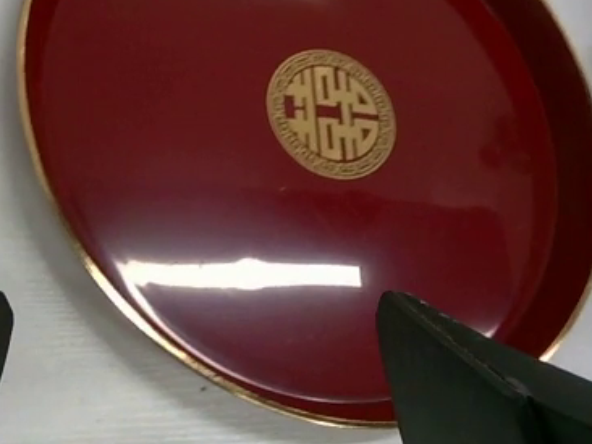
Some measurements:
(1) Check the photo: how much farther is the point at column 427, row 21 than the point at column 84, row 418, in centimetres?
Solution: 13.6 cm behind.
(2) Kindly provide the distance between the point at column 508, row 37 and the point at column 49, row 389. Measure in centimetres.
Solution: I get 31.9 cm.
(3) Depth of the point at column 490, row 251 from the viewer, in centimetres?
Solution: The depth is 33.7 cm.
